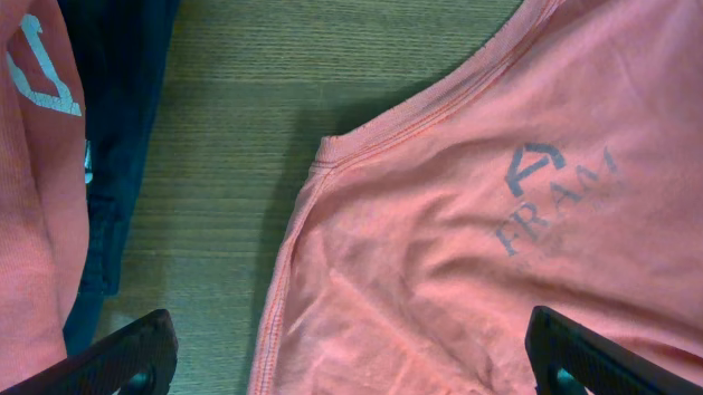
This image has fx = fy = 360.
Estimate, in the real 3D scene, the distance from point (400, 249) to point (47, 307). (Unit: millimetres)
175 millimetres.
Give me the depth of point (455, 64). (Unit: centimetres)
22.7 centimetres.
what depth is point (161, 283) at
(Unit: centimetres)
21.2 centimetres.
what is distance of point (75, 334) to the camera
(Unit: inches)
7.6 inches.
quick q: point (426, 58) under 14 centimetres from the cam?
No.
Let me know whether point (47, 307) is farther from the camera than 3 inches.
Yes.
